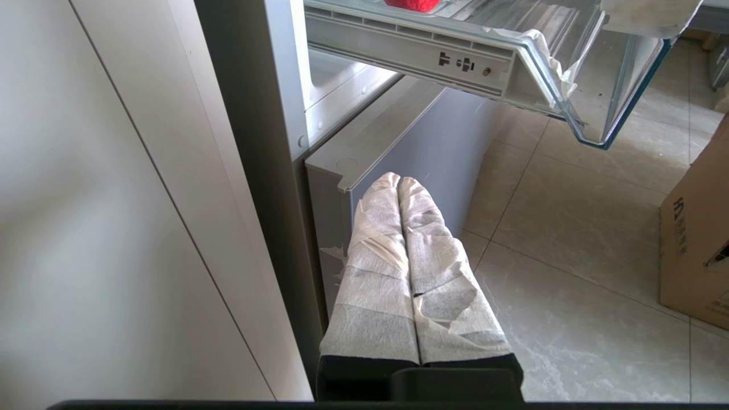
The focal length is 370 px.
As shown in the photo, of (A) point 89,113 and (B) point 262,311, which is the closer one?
(A) point 89,113

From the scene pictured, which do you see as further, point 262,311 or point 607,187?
point 607,187

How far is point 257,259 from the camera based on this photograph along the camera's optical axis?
360mm

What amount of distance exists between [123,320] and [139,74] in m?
0.16

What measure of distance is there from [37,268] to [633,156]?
73.38 inches

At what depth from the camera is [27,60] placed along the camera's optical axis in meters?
0.16

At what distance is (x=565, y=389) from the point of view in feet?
3.06

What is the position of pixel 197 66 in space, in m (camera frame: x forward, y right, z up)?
(0.227, -0.103, 0.088)

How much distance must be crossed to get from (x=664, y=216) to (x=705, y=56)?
1562mm

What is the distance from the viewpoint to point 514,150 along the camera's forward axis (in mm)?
1553

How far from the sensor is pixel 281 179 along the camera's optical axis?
1.092 ft

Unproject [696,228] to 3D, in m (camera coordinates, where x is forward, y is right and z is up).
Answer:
(1.036, 0.934, -0.051)

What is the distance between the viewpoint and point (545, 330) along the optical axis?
1035 millimetres

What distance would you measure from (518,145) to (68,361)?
163.3 centimetres

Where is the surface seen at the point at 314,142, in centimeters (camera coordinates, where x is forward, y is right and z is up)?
(34.5, -4.7, 6.3)

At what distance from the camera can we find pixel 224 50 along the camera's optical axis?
0.851 feet

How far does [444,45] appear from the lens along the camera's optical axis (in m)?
0.26

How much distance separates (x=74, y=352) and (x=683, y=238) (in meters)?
1.39

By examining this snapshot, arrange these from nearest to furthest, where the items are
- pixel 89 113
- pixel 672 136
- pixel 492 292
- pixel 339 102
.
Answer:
pixel 89 113 → pixel 339 102 → pixel 492 292 → pixel 672 136

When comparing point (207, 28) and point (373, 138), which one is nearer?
point (207, 28)

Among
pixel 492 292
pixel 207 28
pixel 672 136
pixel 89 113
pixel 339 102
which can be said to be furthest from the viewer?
pixel 672 136

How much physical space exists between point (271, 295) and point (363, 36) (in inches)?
10.89

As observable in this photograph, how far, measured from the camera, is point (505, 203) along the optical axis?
1.35 m
